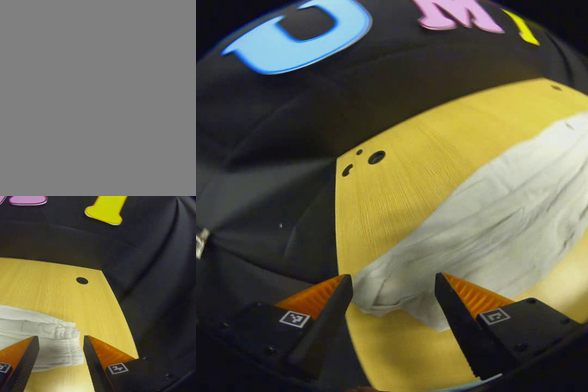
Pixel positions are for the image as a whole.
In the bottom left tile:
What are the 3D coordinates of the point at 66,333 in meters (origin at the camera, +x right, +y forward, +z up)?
(-0.068, 0.250, -0.107)

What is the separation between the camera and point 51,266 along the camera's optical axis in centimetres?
49.6

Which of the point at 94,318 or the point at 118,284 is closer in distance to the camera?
the point at 94,318

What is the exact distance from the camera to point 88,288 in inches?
17.66

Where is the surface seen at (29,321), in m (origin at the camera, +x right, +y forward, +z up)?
(-0.158, 0.235, -0.079)

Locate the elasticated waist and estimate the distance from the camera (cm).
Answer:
(64,345), 22.9 cm

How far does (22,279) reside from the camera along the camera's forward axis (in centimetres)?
35.4

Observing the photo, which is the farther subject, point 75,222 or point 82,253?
point 82,253

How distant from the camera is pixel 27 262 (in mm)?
449

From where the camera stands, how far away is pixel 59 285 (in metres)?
0.402

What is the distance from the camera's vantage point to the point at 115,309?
1.324 feet

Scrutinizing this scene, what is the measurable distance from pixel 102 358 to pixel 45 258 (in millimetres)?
519

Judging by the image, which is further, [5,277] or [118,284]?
[118,284]

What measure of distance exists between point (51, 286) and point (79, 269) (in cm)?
21.0

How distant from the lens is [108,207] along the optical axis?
12.62 inches

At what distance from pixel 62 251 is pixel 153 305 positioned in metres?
0.563

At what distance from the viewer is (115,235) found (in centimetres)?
45.0

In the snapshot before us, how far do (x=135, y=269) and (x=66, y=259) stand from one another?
36.9cm
